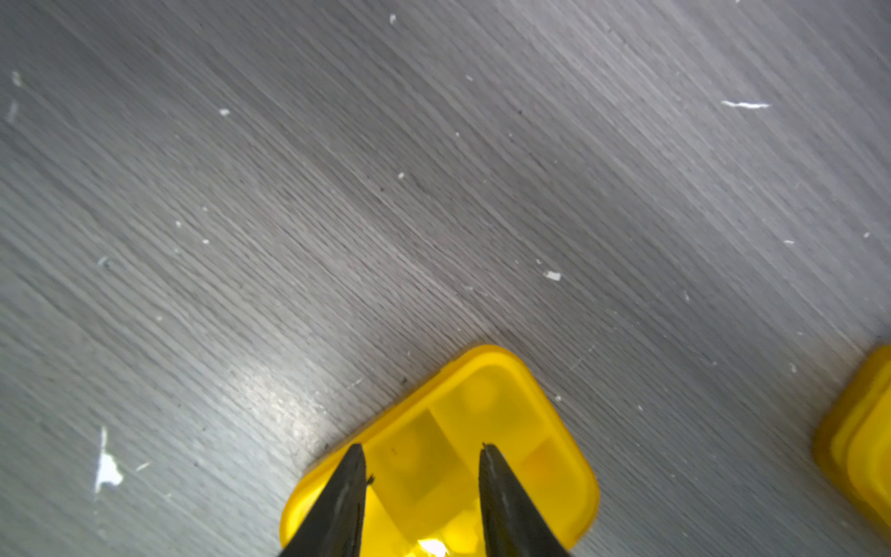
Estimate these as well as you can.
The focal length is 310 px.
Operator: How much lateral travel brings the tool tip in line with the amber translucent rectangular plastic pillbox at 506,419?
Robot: 1.0 inches to the right
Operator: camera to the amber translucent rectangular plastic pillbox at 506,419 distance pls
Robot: About 4.2 inches
